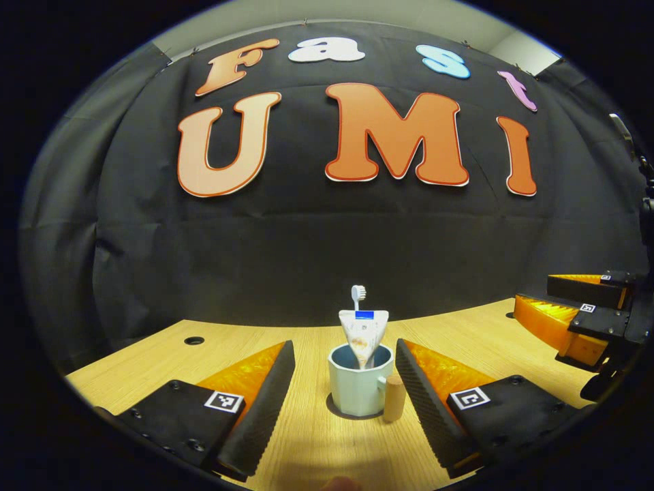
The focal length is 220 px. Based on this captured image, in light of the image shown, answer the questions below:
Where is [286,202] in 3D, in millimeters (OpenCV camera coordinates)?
(-97, -117, 505)

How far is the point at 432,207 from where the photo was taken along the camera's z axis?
0.50 metres

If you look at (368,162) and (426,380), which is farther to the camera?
(368,162)

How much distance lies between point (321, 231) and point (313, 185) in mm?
125

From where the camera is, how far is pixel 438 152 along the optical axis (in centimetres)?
46.9

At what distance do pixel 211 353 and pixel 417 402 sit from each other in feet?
1.60

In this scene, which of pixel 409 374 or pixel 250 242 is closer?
pixel 409 374

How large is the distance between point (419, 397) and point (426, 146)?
0.59 metres

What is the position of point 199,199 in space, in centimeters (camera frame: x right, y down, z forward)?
(-34.7, -14.3, 51.0)

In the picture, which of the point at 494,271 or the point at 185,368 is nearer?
the point at 185,368

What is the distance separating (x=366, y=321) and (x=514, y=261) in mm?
652

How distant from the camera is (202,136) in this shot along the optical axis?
47.5 centimetres

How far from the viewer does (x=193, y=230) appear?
524 millimetres

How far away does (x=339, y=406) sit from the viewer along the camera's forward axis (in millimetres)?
229

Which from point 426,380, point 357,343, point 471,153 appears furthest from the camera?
point 471,153

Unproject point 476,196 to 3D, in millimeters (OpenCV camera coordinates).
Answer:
(413, -159, 491)

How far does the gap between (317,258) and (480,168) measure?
1.792 feet

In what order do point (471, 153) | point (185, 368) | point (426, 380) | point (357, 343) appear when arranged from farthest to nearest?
point (471, 153), point (185, 368), point (357, 343), point (426, 380)

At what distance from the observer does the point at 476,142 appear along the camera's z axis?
0.46 m

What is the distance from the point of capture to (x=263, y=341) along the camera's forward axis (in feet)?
1.59

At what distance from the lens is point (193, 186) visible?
1.625ft

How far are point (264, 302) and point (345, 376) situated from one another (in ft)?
1.28

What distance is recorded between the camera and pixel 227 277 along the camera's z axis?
54.2 cm
